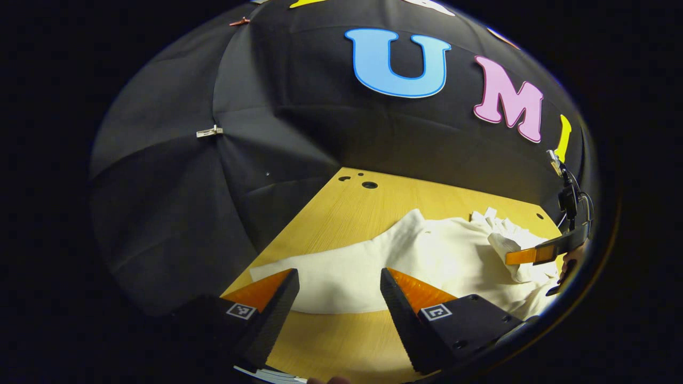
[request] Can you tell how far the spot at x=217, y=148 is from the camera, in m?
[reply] 0.449m
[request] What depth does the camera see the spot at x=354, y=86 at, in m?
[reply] 0.436m
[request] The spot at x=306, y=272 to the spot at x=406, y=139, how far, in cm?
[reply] 54.2cm
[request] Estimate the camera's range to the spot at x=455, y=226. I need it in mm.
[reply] 344mm
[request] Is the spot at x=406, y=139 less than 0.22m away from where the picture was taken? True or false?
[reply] false
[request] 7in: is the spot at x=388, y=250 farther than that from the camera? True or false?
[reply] true
